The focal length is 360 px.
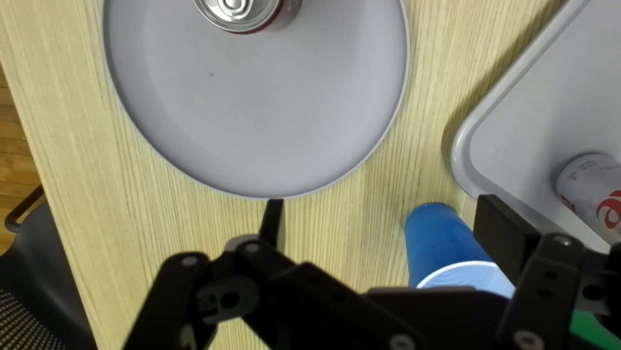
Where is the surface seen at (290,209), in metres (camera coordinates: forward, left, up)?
(0.385, 0.024, -0.036)

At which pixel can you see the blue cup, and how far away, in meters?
[436,243], 0.297 meters

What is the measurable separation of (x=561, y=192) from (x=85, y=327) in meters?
1.048

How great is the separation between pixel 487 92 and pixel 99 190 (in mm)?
409

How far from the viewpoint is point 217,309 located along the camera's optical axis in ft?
0.375

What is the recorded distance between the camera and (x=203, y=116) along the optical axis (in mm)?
343

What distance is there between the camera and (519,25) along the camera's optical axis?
0.293m

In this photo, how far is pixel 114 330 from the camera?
0.489 meters

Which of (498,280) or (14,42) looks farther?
(14,42)

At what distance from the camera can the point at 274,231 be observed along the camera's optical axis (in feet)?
0.420

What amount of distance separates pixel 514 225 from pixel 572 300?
0.048m

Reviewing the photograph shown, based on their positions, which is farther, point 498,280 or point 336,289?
point 498,280

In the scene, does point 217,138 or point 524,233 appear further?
point 217,138

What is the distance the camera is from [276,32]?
12.09 inches

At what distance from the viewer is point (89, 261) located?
0.439 m

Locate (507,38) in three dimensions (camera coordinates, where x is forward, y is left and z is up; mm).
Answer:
(298, -163, 115)

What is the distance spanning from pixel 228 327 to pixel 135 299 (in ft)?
0.412

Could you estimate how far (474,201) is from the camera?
14.30 inches
